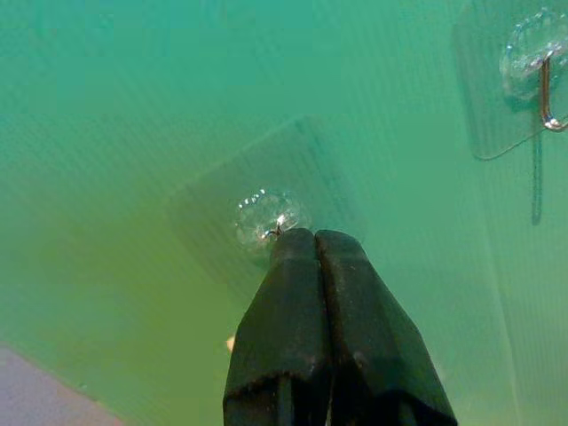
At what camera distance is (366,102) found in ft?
0.348

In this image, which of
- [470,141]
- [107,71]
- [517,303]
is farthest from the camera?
[517,303]

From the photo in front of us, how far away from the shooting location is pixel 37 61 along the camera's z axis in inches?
3.42

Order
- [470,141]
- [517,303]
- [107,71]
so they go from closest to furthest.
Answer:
[107,71]
[470,141]
[517,303]

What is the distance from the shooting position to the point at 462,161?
4.84 inches

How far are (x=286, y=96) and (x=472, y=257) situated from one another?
100 mm

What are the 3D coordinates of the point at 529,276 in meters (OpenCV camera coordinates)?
(0.105, 0.028, 0.157)

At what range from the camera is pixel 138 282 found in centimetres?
11.9

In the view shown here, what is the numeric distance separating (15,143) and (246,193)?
61mm

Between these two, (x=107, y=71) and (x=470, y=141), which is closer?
(x=107, y=71)

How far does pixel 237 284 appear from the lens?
124 millimetres

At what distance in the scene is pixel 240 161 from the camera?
105 mm

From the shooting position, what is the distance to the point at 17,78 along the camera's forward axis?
0.287 feet

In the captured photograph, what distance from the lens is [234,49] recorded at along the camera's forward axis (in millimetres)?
93

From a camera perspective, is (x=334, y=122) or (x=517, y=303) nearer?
(x=334, y=122)

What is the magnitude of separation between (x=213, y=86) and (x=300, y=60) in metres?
0.024

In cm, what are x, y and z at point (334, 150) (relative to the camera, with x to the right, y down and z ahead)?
(1.4, -1.9, 11.0)

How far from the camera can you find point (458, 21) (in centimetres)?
10.1

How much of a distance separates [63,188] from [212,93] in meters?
0.050

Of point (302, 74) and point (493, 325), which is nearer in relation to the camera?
point (302, 74)

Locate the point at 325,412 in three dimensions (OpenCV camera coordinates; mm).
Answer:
(6, 34, 61)

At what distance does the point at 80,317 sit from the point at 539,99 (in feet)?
0.554

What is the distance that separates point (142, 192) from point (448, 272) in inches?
4.63
